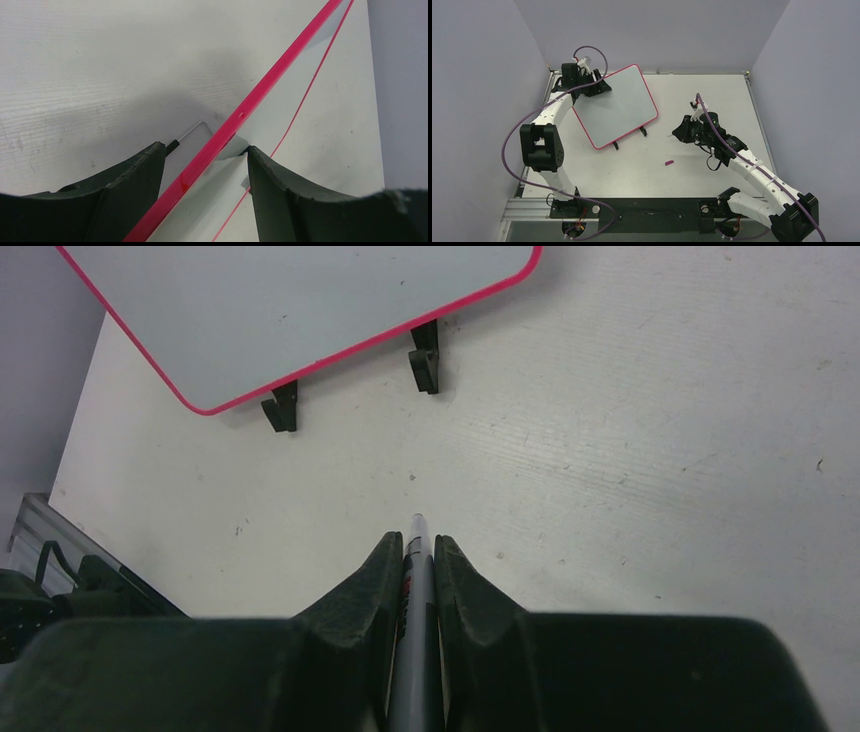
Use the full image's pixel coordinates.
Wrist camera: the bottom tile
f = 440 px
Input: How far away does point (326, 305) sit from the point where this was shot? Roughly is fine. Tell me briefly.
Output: 33 centimetres from the camera.
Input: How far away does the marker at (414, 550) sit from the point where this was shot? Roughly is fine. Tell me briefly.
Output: 13 centimetres from the camera.
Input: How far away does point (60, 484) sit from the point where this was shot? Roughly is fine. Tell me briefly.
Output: 60 centimetres from the camera.
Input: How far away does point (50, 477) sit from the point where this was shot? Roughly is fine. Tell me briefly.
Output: 64 centimetres from the camera.
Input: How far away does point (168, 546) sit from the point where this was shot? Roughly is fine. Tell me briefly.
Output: 48 centimetres from the camera.
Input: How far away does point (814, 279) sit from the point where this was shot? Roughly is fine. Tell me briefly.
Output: 25 centimetres from the camera.
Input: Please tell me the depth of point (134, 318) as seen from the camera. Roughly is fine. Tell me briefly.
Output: 39 centimetres or so.
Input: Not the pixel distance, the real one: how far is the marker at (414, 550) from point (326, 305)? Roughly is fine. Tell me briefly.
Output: 27 centimetres
